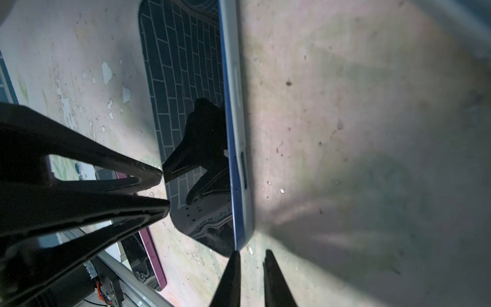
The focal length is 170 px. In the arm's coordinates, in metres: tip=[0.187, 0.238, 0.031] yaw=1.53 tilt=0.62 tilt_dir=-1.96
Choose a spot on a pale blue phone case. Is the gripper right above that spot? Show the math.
Pale blue phone case: at (238, 133)
Where the gripper would land: (264, 239)
Error right in the image ≈ -0.011 m
Error up in the image ≈ 0.063 m
Image right, in the arm's axes = (cos(yaw), sin(yaw)) = (cos(1.53), sin(1.53)) = (0.041, 0.999)
Image up, in the arm's axes = (-sin(yaw), cos(yaw)) = (-0.999, 0.041)
Move = error right × image right + error up × image up = -0.011 × (0.041, 0.999) + 0.063 × (-0.999, 0.041) = (-0.063, -0.008) m
New position = tip + move = (0.187, 0.238) + (-0.063, -0.008) = (0.124, 0.230) m
Distance to move = √((-0.063)² + (-0.008)²) = 0.064 m
Lined up (within 0.02 m)? 0.064 ≥ 0.02, so no
